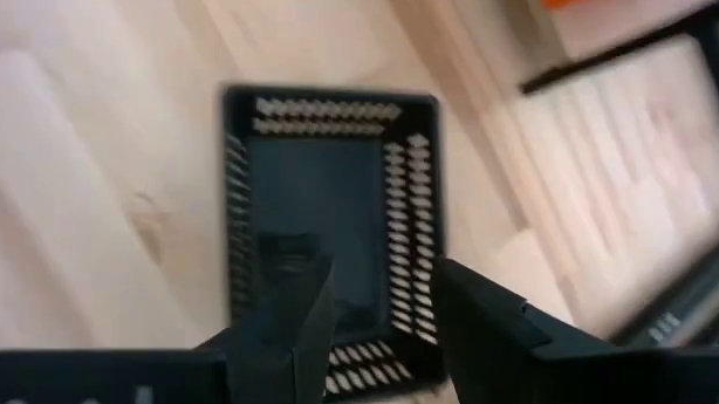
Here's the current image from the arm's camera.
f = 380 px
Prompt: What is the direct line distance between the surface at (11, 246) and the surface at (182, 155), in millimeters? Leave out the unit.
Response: 93

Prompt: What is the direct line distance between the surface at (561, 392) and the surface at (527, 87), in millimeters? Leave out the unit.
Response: 277

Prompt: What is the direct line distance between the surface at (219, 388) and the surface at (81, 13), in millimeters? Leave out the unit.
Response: 242

